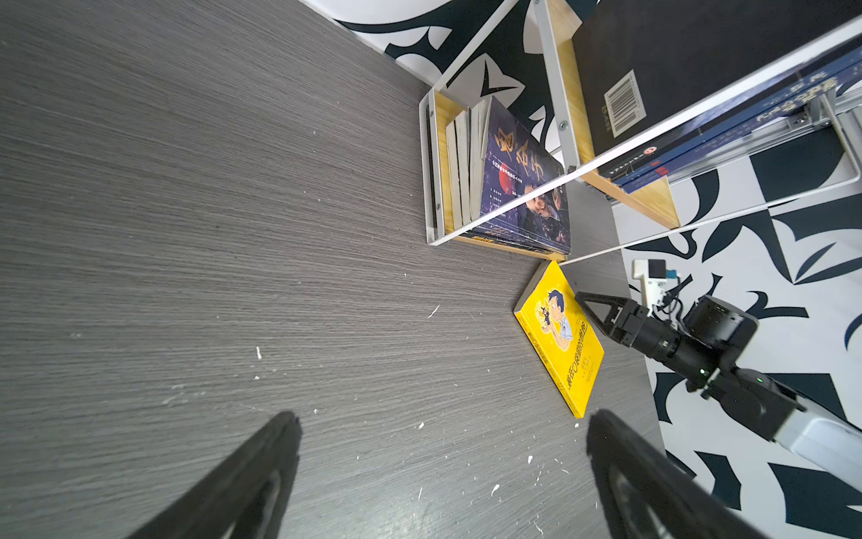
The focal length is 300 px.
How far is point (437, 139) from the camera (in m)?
0.396
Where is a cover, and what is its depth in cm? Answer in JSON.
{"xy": [522, 165], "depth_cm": 42.0}
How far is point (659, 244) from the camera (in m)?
0.836
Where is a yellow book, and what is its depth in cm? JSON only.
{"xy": [549, 313], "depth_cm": 50.4}
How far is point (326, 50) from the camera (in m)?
0.363
